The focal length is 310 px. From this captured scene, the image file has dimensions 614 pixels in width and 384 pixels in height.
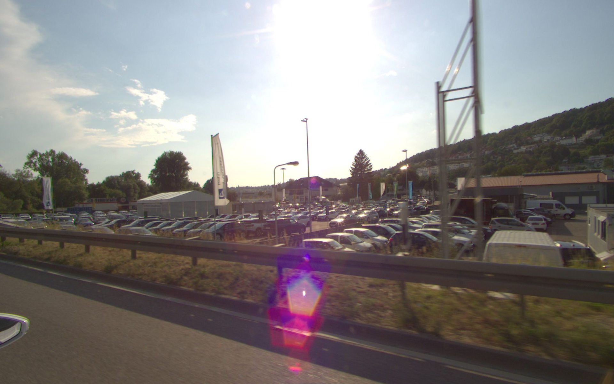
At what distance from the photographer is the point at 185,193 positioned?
183ft

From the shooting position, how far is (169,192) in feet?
207

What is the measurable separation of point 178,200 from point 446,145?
55.5 meters

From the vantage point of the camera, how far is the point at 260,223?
30260 mm

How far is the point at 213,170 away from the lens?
19.2m

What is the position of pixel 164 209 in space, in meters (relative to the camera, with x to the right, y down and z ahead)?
(-24.75, 1.97, 54.56)

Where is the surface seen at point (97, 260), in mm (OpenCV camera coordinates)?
(-4801, 1379, 7188)

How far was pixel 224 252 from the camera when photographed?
5324mm

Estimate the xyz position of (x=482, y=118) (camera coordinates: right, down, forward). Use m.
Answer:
(2.58, -1.13, 4.63)

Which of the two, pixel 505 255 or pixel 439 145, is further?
pixel 505 255

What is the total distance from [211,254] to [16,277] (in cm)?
435

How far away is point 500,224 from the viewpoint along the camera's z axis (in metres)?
27.8

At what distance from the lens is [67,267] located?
6822 millimetres

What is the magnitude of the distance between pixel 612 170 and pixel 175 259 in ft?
351

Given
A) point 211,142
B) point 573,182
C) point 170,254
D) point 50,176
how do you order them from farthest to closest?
point 573,182 > point 50,176 > point 211,142 > point 170,254

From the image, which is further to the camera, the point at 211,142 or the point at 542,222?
the point at 542,222

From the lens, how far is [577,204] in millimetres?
51466

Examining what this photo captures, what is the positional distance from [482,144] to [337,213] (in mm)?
48673

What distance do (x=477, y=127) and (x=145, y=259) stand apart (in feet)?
22.8

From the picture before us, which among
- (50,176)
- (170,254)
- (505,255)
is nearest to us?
(170,254)

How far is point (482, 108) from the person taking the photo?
185 inches

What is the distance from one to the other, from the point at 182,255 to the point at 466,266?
1646cm

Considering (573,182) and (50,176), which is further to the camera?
(573,182)
